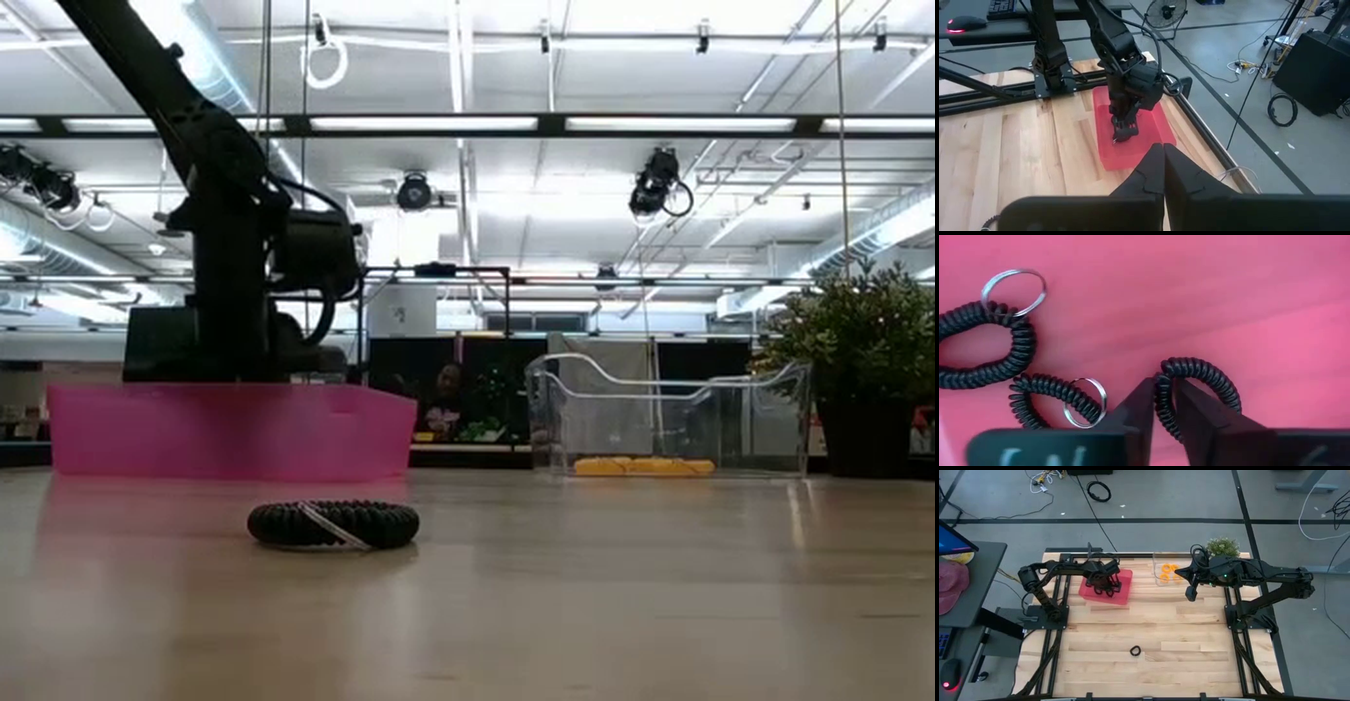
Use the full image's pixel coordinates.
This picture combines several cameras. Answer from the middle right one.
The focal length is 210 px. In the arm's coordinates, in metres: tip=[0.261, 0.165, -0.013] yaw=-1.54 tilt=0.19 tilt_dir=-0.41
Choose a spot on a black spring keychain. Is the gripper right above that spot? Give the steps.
Black spring keychain: at (1202, 379)
Going straight down, the gripper lands at: (1165, 388)
Offset right in the picture ≈ 0.018 m
Offset up in the picture ≈ 0.006 m
Picture right, in the arm's axes = (cos(yaw), sin(yaw)) = (cos(-1.54), sin(-1.54)) = (0.031, -1.000)
Picture up, in the arm's axes = (-sin(yaw), cos(yaw)) = (1.000, 0.031)
Move = offset right · picture right + offset up · picture up = 0.018 · (0.031, -1.000) + 0.006 · (1.000, 0.031) = (0.007, -0.018) m
New position = tip + move = (0.261, 0.165) + (0.007, -0.018) = (0.268, 0.147) m
Length of the move = √(0.007² + (-0.018)²) = 0.019 m
Lined up (within 0.02 m)? 0.019 < 0.02, so yes
